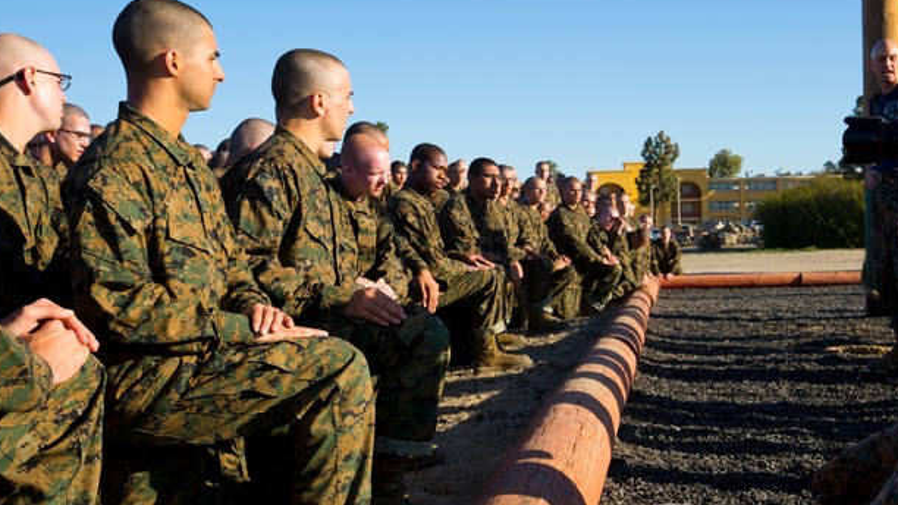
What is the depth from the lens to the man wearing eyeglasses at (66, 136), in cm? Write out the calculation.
Edges: (86, 113), (58, 179)
Real size across the line of sight ≈ 35.9 cm
Apparent size = √((86 - 58)² + (179 - 113)²) = 72 px
Focal length ≈ 1040 px
Distance from the camera = focal length · real size / apparent size = 1040 · 35.9 / 72 = 518.6 cm
